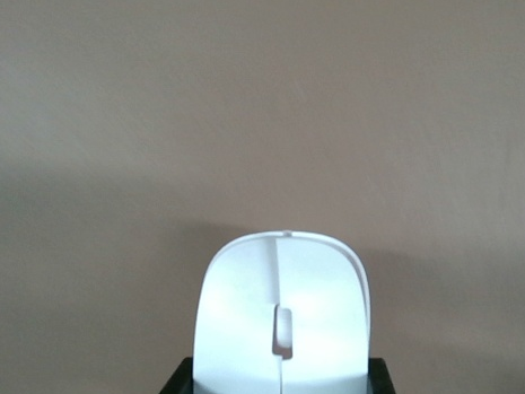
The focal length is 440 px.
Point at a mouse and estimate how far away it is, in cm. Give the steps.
Position in the image: (282, 326)
Edges: (194, 364), (367, 364)
Apparent size = 367 - 194 = 173 px
Actual size ~ 5.4 cm
Depth = focal length * actual size / apparent size = 440 * 5.4 / 173 = 13.7 cm
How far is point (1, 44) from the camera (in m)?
0.194
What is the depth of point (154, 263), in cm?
20.5
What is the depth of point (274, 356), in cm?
13.4
